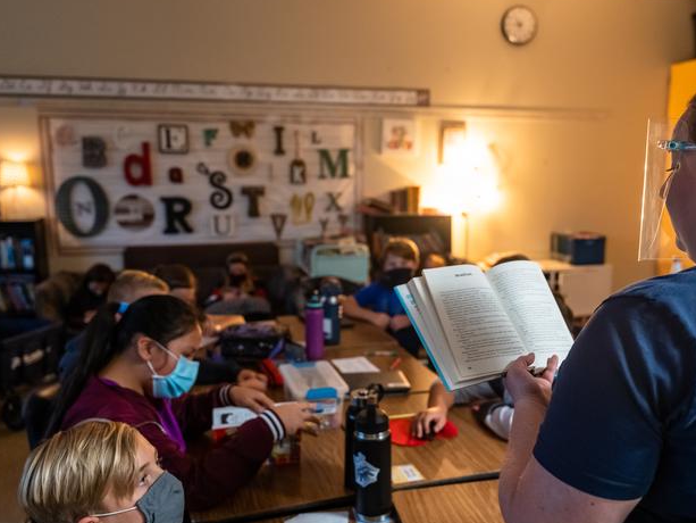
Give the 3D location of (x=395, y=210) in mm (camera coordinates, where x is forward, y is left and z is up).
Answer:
(5489, -429, 448)

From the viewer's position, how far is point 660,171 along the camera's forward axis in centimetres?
98

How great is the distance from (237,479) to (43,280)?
4210 millimetres

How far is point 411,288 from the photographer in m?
1.16

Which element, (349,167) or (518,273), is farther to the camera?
(349,167)

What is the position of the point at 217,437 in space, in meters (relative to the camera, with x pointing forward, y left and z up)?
(1.81, 0.37, -0.51)

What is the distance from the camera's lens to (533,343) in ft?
3.59

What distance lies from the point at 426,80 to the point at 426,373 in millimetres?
3813

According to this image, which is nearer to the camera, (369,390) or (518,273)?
(518,273)

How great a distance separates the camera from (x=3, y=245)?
16.1ft

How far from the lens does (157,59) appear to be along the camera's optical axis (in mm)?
5179

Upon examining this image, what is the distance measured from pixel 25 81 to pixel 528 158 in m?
4.29

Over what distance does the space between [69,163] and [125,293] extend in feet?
10.5

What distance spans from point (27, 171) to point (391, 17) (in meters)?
3.22

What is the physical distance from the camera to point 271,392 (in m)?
2.17

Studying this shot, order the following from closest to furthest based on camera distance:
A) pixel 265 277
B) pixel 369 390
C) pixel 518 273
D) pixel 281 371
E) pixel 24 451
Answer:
pixel 518 273
pixel 369 390
pixel 281 371
pixel 24 451
pixel 265 277

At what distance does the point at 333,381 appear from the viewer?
2116mm

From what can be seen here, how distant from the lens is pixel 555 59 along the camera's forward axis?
5.72m

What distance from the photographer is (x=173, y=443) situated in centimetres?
152

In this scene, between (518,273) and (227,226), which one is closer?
(518,273)

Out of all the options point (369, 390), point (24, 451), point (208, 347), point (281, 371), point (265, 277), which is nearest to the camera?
point (369, 390)

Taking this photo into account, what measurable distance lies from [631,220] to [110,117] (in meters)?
4.90

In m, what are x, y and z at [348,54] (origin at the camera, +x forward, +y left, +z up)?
(5.39, -0.01, 1.79)
